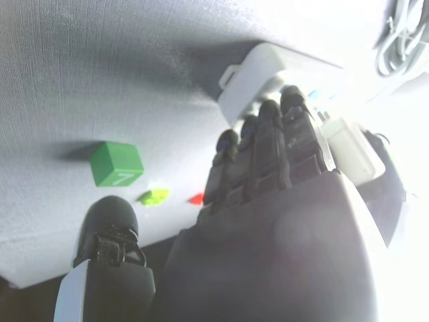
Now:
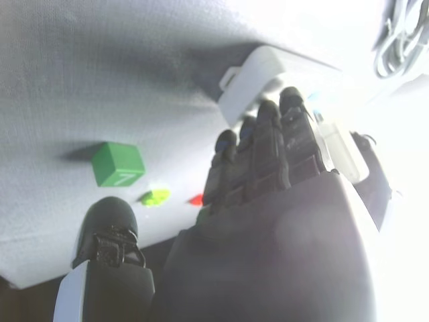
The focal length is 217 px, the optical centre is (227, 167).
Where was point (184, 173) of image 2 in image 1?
[184, 172]
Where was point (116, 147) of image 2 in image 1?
[114, 146]
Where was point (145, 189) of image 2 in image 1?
[144, 189]
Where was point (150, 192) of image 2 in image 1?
[149, 192]
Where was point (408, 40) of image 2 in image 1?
[410, 38]
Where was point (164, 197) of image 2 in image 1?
[164, 196]
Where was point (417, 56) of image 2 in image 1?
[420, 54]
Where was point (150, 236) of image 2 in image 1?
[151, 235]
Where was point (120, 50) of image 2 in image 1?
[117, 48]
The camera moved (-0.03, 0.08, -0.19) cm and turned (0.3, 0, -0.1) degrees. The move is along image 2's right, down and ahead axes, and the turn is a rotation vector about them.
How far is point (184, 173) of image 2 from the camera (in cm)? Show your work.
Same point in image 1: (184, 172)
Lens distortion: small
With the camera's turn undone = (184, 172) rotated by (-0.3, 0, 0.1) degrees = (184, 173)
Parallax in x = 184 − 184 = 0 px, too small to triangulate
Depth ≈ 29.4 cm
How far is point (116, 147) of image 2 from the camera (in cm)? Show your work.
Same point in image 1: (114, 146)
Lens distortion: small
With the camera's turn undone = (114, 146) rotated by (-0.3, 0, 0.1) degrees = (114, 147)
Parallax in x = 114 − 116 = -2 px, too small to triangulate
Depth ≈ 17.7 cm
